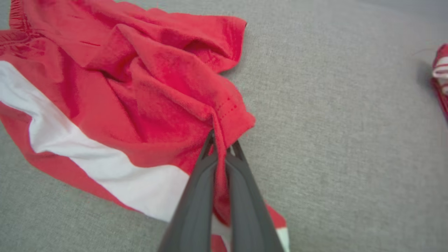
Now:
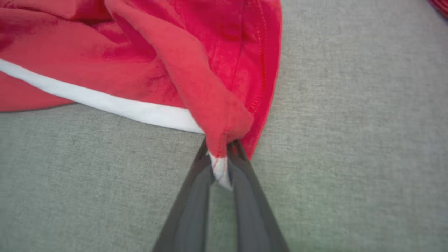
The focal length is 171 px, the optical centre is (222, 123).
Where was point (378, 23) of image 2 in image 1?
[396, 125]
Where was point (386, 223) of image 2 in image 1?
out of view
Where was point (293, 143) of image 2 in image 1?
[309, 233]
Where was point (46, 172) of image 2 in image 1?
[74, 214]
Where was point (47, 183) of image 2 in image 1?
[74, 226]
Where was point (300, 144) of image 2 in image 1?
[315, 235]
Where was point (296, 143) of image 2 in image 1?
[312, 234]
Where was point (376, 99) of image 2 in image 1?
[383, 203]
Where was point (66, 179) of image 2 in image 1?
[95, 225]
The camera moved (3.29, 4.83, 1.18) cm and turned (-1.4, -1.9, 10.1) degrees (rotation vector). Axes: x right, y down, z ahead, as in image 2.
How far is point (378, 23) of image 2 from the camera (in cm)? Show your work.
In image 1: (396, 125)
Lens distortion: too large to triangulate
Depth by eye ≈ 12.4 cm
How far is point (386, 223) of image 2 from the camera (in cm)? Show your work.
In image 1: out of view, so can't triangulate
Depth by eye ≈ 8.1 cm
